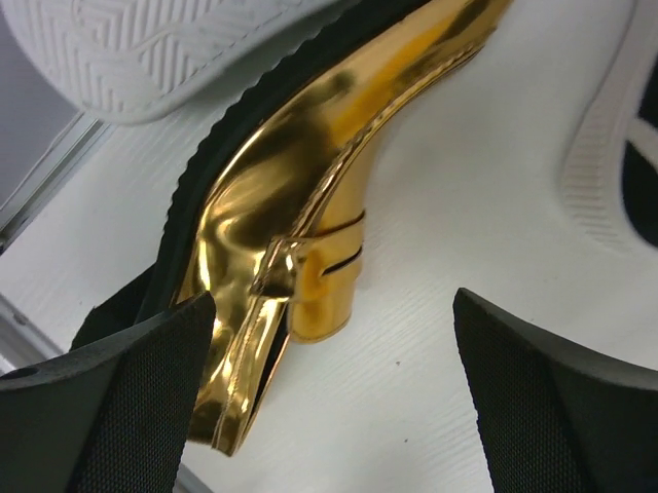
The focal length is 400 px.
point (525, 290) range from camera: 238 mm
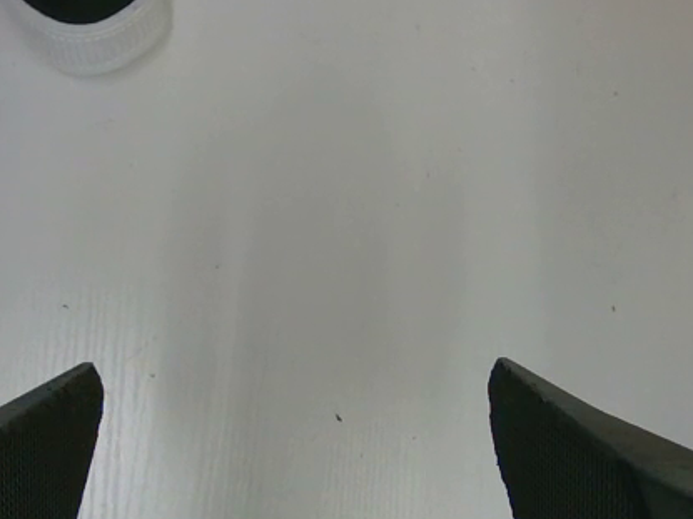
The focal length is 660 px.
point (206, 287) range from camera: 358 mm
